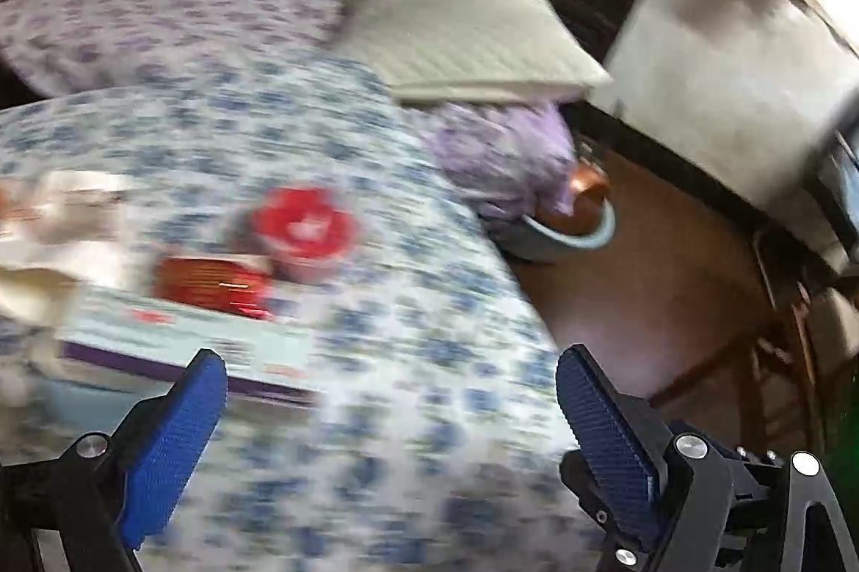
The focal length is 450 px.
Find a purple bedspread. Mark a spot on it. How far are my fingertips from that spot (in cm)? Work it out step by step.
Where the fingertips would meet: at (391, 347), depth ≈ 13.1 cm
Purple bedspread: at (507, 160), depth ≈ 50.8 cm
Forward = object depth - fingertip depth = 50.8 - 13.1 = 37.7 cm
Right of the fingertips ≈ 13.4 cm
Down from the fingertips ≈ -11.6 cm
Distance = √(forward² + right² + down²) = √(37.7² + 13.4² + (-11.6)²) = 41.7 cm
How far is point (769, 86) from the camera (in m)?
1.111
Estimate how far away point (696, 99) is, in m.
1.268
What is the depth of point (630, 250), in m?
1.161
